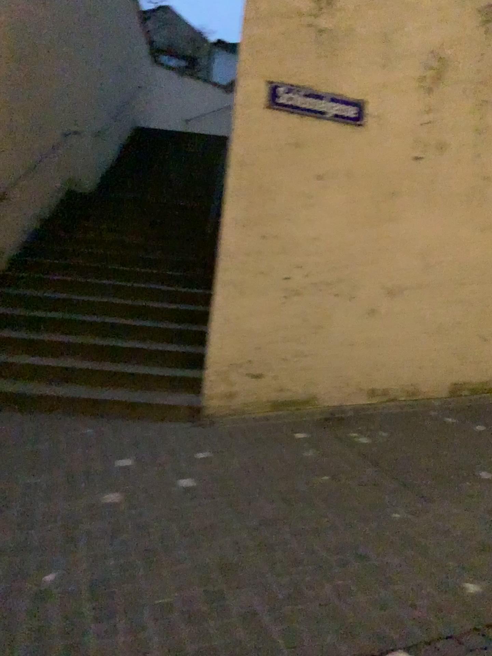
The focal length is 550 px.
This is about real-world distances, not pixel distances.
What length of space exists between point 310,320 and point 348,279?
50cm

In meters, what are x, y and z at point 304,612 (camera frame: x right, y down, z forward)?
(0.24, 1.19, 2.22)

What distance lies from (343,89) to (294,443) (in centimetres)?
297

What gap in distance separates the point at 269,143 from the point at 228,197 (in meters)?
0.58

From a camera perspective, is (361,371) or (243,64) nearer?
(243,64)

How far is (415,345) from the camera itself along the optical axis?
16.2 feet

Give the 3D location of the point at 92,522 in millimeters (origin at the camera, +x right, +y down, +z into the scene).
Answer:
(-780, 1032, 2791)

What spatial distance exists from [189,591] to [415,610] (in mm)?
937

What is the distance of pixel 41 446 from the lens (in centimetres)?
367

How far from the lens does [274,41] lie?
175 inches

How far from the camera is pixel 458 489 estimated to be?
3.34 metres

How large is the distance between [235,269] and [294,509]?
6.96ft

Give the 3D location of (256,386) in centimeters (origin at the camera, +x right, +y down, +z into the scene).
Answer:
(9, 56, 462)

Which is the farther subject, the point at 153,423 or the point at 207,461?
the point at 153,423

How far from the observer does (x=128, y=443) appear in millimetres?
3850

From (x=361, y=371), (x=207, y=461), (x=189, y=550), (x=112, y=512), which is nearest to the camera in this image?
(x=189, y=550)

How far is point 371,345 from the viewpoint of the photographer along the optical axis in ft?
15.9

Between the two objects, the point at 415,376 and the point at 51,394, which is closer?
the point at 51,394

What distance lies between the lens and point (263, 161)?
14.9 feet

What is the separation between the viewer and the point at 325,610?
7.36ft

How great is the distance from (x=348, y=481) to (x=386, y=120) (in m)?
3.08

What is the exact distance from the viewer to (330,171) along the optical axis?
15.4ft

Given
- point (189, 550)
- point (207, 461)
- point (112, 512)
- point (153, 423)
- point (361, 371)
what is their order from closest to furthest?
point (189, 550) < point (112, 512) < point (207, 461) < point (153, 423) < point (361, 371)
